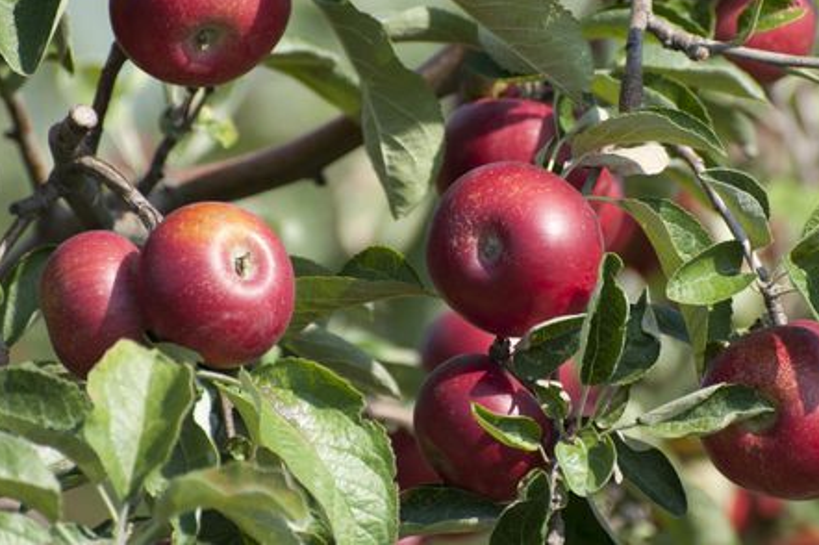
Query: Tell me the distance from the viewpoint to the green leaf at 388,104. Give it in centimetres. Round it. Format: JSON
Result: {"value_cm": 123}
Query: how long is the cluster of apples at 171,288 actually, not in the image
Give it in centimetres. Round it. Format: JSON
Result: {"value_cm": 10}
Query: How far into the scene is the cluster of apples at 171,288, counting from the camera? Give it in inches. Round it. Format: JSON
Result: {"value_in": 40}
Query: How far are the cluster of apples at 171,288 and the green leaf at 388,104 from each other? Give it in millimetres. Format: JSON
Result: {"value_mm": 245}
